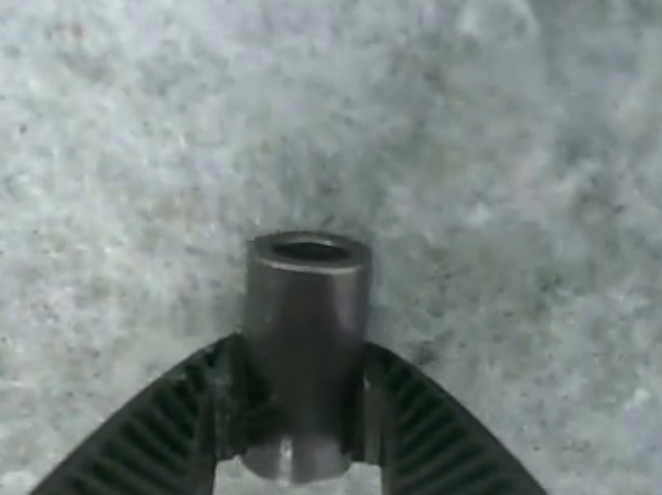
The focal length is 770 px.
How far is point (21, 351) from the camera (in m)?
0.129
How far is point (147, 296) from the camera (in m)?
0.127
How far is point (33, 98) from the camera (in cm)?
11.9
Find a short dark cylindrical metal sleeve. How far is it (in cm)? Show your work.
Position in the image: (308, 282)
Opposite edges: (292, 482), (312, 232)
Span in the image = sqrt((312 - 292)^2 + (482 - 232)^2) = 251 px
Real span: about 3.8 cm
Depth = focal length * real span / span in the image = 770 * 3.8 / 251 = 11.7 cm
